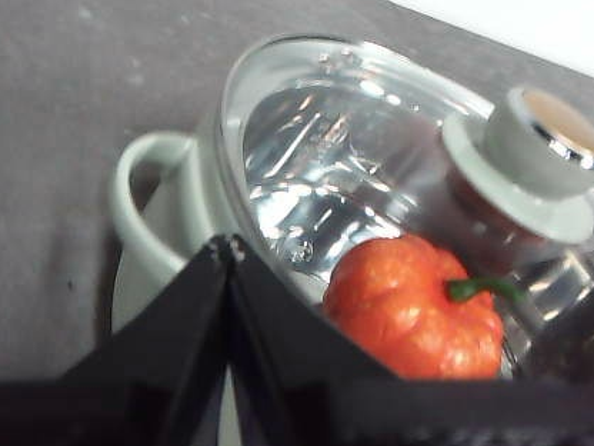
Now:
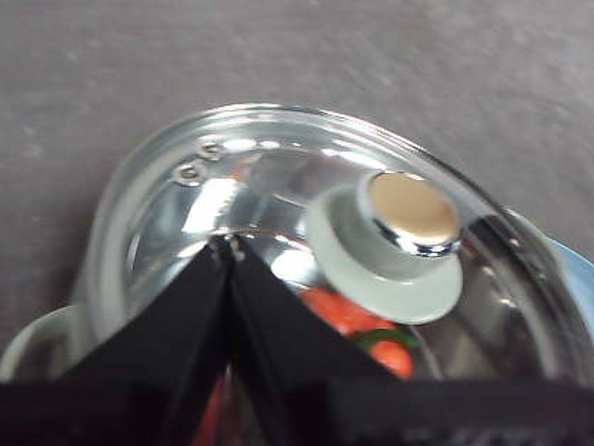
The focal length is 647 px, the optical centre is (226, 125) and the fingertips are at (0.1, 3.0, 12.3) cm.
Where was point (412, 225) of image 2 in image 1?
[566, 135]
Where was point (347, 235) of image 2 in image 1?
[489, 146]
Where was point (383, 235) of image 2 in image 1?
[537, 133]
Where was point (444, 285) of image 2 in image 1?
[576, 215]
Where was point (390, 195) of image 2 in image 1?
[543, 106]
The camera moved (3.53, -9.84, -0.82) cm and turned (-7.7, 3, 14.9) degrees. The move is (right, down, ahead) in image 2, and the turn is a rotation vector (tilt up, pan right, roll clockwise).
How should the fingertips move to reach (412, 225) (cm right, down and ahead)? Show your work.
In image 1: (566, 135)
Lens distortion: small
Corrected for the turn = (566, 135) rotated by (7.7, -3, -14.9) degrees = (509, -33)
Parallax in y = -33 − 225 = -258 px
Pixels from centre = -33 − 125 = -158 px
Depth = (focal length × move down − pixels from centre × move ahead) / parallax = (647 × (-9.84) − (-158) × (-0.82)) / (-258) = (-6366.48 − 129.56) / (-258) = -6496.04 / (-258) = 25.2 cm
Right of the camera = (x − centre x) × depth / focal length = (412 − 226) × 25.2 / 647 = 7.2 cm
Down from the camera = (y − centre y) × depth / focal length = (225 − 125) × 25.2 / 647 = 3.9 cm
Offset = (right, down, depth) − fingertips = (7.2, 3.9, 25.2) − (0.1, 3.0, 12.3) = (7.1, 0.9, 12.9) cm
Would closing now pinch that exact spot? no
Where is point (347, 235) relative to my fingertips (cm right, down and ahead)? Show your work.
In image 1: (489, 146)
Lens distortion: small
Corrected for the turn = (489, 146) rotated by (7.7, -3, -14.9) degrees = (439, -3)
Parallax in y = -3 − 235 = -238 px
Pixels from centre = -3 − 125 = -128 px
Depth = (focal length × move down − pixels from centre × move ahead) / parallax = (647 × (-9.84) − (-128) × (-0.82)) / (-238) = (-6366.48 − 104.96) / (-238) = -6471.44 / (-238) = 27.2 cm
Right of the camera = (x − centre x) × depth / focal length = (347 − 226) × 27.2 / 647 = 5.1 cm
Down from the camera = (y − centre y) × depth / focal length = (235 − 125) × 27.2 / 647 = 4.6 cm
Offset = (right, down, depth) − fingertips = (5.1, 4.6, 27.2) − (0.1, 3.0, 12.3) = (5.0, 1.6, 14.9) cm
Would closing now pinch that exact spot? no
